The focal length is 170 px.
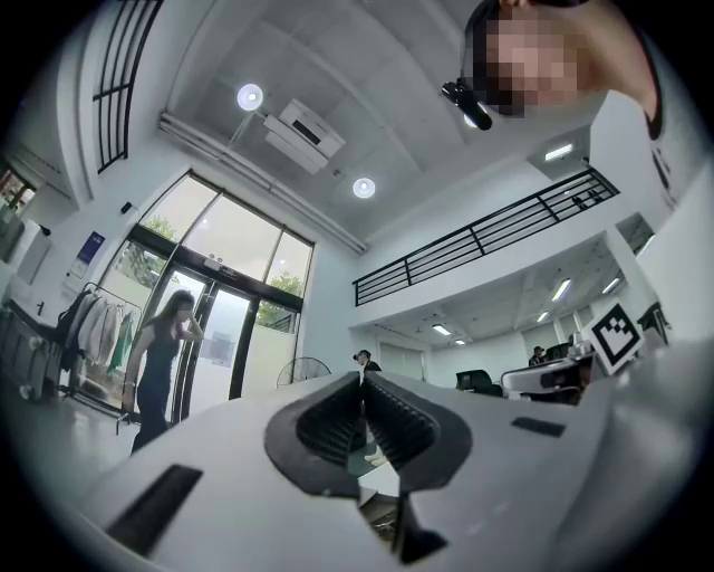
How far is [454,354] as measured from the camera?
6.537 m

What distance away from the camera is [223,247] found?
9.258 feet

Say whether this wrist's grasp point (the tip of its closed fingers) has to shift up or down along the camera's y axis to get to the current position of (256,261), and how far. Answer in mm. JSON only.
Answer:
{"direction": "up", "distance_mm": 572}

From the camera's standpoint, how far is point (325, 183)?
4.519 meters

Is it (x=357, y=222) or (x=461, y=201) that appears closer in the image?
(x=461, y=201)

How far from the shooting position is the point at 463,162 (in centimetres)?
362.3

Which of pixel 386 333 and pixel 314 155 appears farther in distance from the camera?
pixel 386 333

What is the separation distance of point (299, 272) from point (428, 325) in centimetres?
398.9

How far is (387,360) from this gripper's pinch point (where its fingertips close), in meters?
5.594

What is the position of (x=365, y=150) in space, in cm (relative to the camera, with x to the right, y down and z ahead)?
(15.7, -364.7, 379.3)

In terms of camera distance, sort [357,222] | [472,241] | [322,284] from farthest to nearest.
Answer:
1. [357,222]
2. [322,284]
3. [472,241]

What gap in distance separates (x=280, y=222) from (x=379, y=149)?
3.324 metres

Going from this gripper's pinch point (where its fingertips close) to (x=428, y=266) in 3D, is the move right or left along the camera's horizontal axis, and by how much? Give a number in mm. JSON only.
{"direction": "right", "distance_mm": 1520}

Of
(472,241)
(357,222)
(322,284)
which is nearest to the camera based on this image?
(472,241)

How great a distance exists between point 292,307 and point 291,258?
4.268 feet

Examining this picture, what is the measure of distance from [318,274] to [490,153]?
18.628ft

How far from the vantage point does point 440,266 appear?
3.336 meters

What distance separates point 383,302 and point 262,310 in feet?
8.448

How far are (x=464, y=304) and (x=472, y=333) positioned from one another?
296.0 cm

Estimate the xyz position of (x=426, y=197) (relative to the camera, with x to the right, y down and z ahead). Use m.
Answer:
(1.843, -2.439, 4.121)

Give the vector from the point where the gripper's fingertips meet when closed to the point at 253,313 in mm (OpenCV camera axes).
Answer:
(-2020, 469, 2765)

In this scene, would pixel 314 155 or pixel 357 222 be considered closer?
pixel 314 155

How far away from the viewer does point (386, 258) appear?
4467mm

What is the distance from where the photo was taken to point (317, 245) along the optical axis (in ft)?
14.635

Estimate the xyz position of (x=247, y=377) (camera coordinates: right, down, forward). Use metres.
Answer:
(-1.939, 1.573, 2.377)

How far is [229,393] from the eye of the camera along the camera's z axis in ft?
6.751

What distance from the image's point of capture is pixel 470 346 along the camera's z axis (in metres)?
6.220
